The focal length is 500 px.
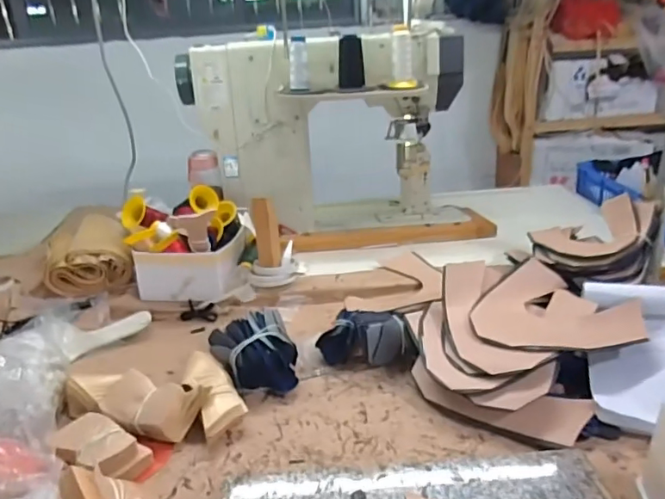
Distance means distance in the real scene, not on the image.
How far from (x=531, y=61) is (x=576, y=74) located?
0.783ft

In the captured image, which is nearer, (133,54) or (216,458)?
(216,458)

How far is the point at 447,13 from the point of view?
7.331 feet

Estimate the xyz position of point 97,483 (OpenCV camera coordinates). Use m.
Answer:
(-0.229, 0.228, 0.491)

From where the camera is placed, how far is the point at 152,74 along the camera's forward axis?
42.62 inches

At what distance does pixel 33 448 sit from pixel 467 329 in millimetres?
537

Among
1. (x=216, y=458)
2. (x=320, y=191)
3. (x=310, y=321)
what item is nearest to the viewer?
(x=216, y=458)

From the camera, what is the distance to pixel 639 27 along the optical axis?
6.886 ft

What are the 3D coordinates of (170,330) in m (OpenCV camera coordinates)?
(-0.276, 0.139, 0.858)

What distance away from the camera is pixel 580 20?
2.052 m

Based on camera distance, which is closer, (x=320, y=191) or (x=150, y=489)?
(x=150, y=489)

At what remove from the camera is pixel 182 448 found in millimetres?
617

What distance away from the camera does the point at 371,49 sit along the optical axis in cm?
107.5

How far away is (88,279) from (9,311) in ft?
0.460

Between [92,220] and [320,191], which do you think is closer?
[92,220]

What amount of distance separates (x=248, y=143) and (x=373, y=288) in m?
0.416

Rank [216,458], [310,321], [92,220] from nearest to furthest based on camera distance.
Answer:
[216,458]
[310,321]
[92,220]

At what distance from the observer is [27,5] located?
7.225 ft

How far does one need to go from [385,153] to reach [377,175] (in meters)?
0.061

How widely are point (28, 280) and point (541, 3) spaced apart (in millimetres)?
1968

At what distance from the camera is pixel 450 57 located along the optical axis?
1052 mm

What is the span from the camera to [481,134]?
243.2 centimetres

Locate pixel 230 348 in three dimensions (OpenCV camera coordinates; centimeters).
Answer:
(-14.5, 14.1, 71.4)
